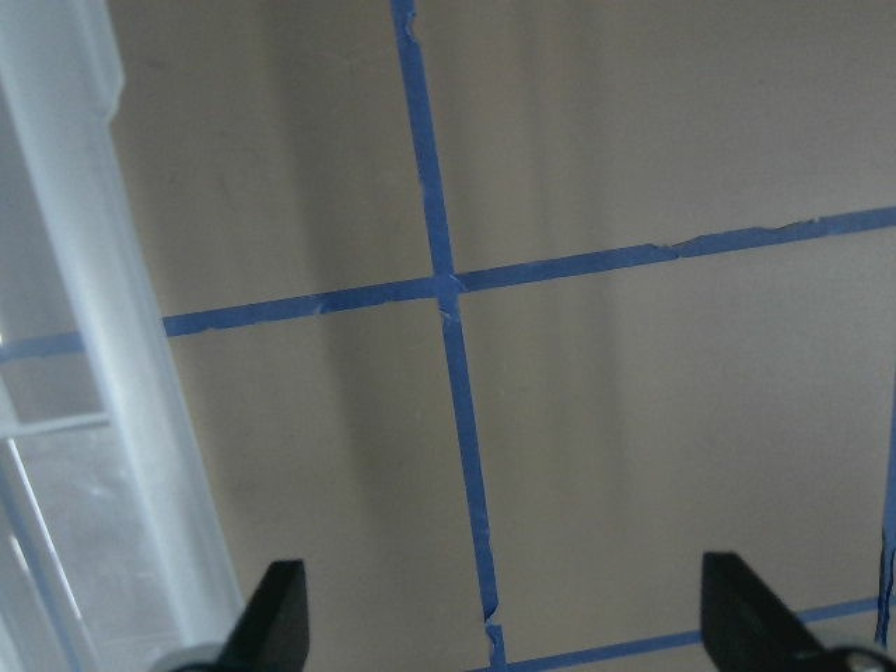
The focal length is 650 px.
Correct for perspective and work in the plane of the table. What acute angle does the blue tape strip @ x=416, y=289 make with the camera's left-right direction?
8°
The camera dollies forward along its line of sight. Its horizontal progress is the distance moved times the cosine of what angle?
72°
